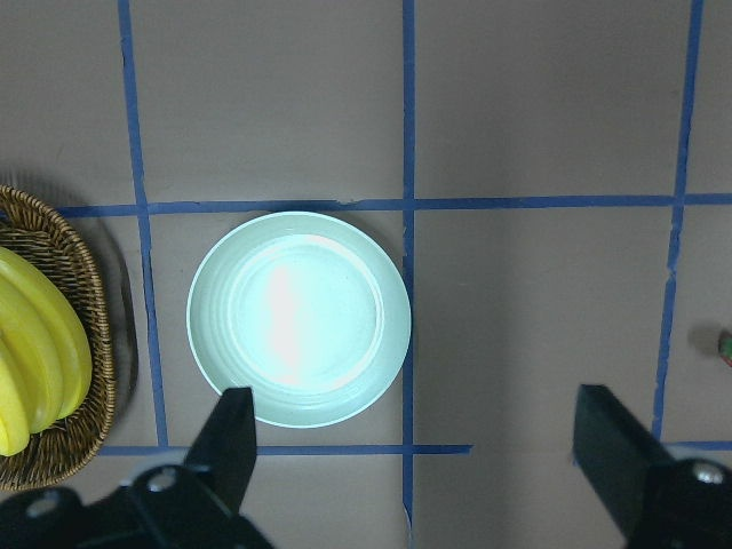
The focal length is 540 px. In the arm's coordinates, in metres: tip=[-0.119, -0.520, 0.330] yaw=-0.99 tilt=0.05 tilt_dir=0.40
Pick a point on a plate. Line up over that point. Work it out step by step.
Plate: at (299, 315)
Going straight down, the gripper lands at: (393, 261)
Offset right in the image ≈ -0.086 m
Offset up in the image ≈ -0.050 m
Image right, in the arm's axes = (cos(yaw), sin(yaw)) = (cos(-0.99), sin(-0.99)) = (0.549, -0.836)
Image up, in the arm's axes = (-sin(yaw), cos(yaw)) = (0.836, 0.549)
Move = offset right · image right + offset up · image up = -0.086 · (0.549, -0.836) + (-0.050) · (0.836, 0.549) = (-0.089, 0.044) m
New position = tip + move = (-0.119, -0.520) + (-0.089, 0.044) = (-0.208, -0.476) m
Length of the move = √((-0.089)² + 0.044²) = 0.099 m
Lined up before the move (within 0.02 m)? 0.099 ≥ 0.02, so no
